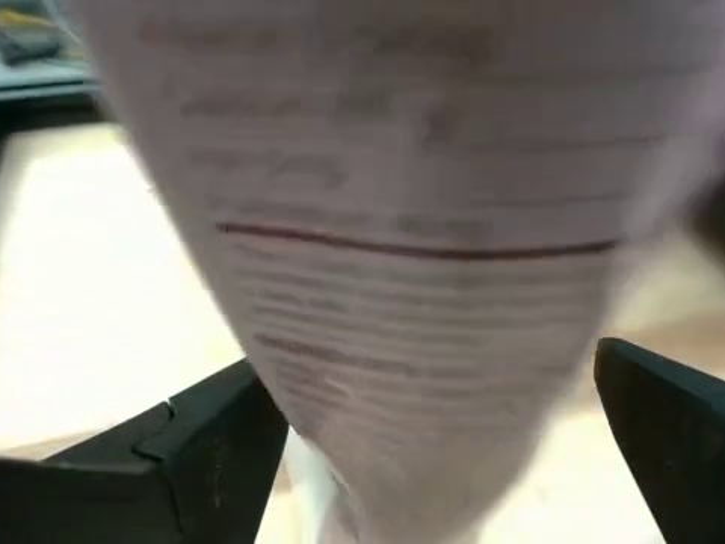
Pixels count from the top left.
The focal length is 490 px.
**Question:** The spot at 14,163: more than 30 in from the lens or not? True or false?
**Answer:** False.

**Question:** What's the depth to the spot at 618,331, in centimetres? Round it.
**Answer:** 20 cm.

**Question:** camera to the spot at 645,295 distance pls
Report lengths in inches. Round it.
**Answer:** 8 in.

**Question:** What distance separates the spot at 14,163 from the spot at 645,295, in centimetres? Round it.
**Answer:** 33 cm.

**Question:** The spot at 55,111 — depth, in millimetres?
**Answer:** 302 mm.

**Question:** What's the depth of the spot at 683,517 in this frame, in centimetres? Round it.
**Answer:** 7 cm.

